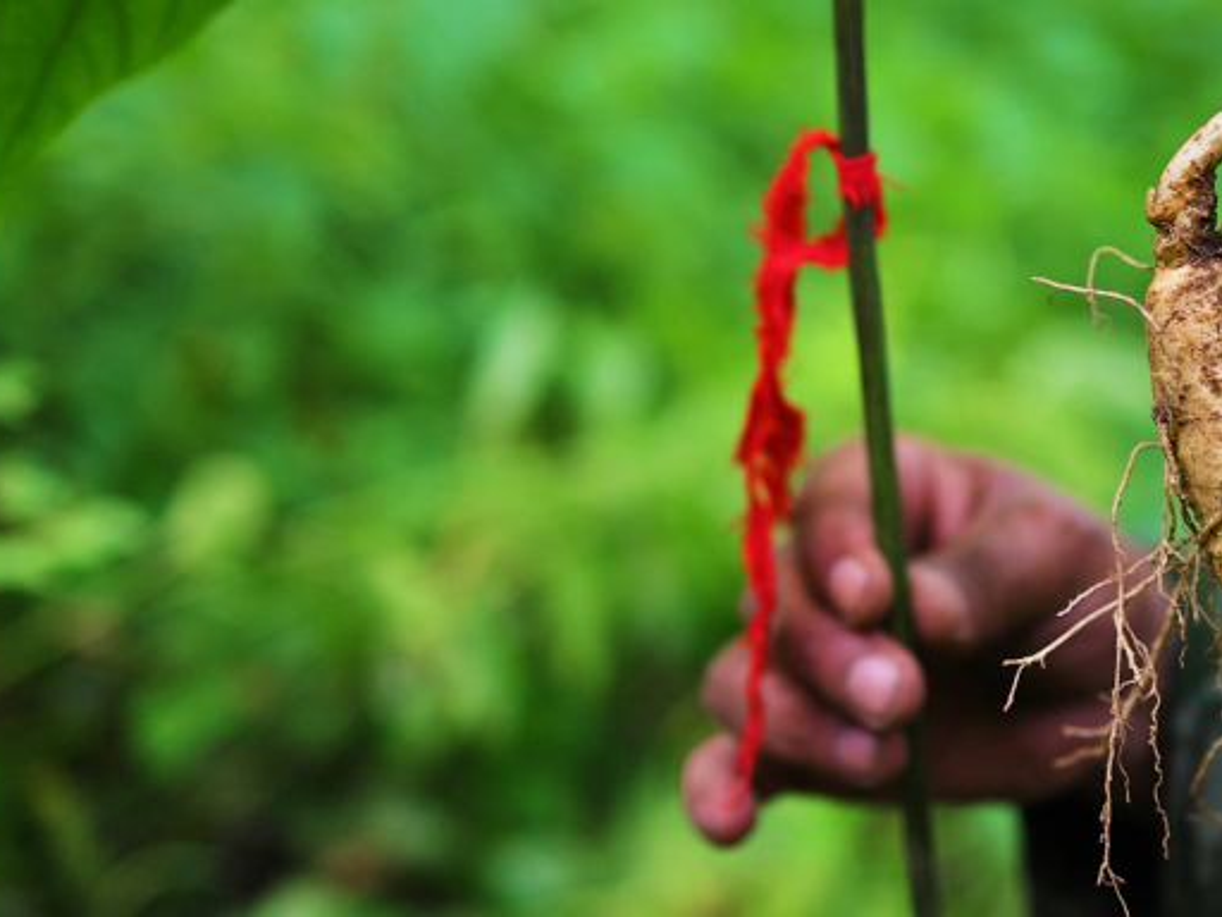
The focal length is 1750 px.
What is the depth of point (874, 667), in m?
0.434
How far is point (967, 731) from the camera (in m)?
0.532
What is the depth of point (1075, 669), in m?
0.519
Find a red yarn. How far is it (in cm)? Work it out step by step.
Position in the image: (769, 402)
Endpoints: (741, 784), (817, 130)
Size in pixels = sqrt((817 - 741)^2 + (784 - 130)^2) = 658 px
True size: about 15.5 cm
Depth = focal length * true size / size in pixels = 1750 * 15.5 / 658 = 41.2 cm
